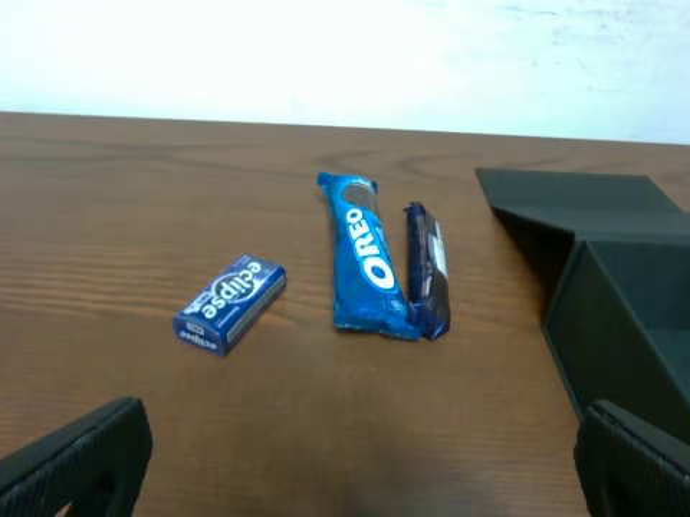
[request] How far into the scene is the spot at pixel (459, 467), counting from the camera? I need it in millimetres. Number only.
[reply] 248
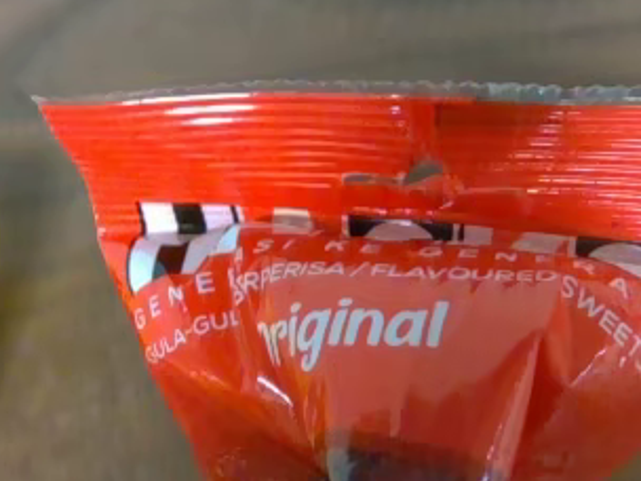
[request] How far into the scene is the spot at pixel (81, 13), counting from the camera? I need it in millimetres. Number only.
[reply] 202
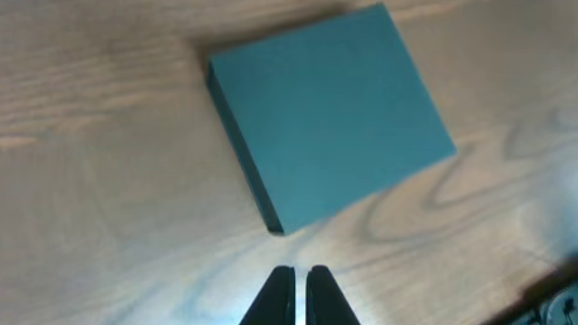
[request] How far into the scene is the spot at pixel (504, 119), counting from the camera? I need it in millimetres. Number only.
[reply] 546
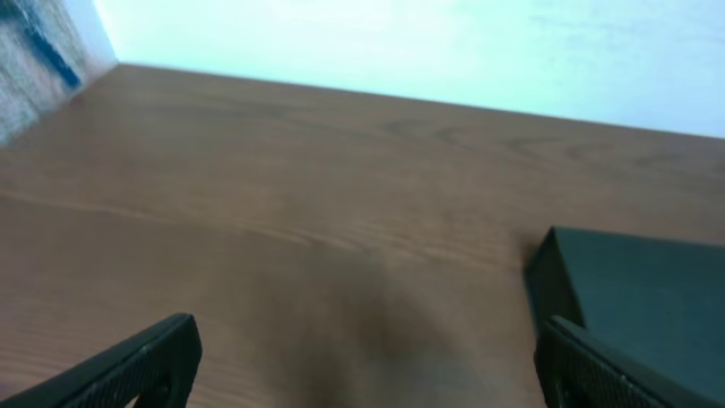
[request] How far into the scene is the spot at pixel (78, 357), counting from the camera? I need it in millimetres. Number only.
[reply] 315
